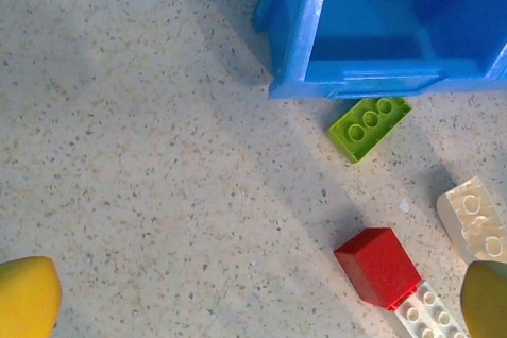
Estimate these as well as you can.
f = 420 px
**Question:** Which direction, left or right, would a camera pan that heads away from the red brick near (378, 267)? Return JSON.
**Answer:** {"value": "left"}

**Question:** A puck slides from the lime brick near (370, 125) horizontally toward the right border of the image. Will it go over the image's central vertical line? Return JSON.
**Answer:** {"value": "no"}

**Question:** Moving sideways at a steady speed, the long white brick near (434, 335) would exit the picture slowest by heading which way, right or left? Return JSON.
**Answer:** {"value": "left"}

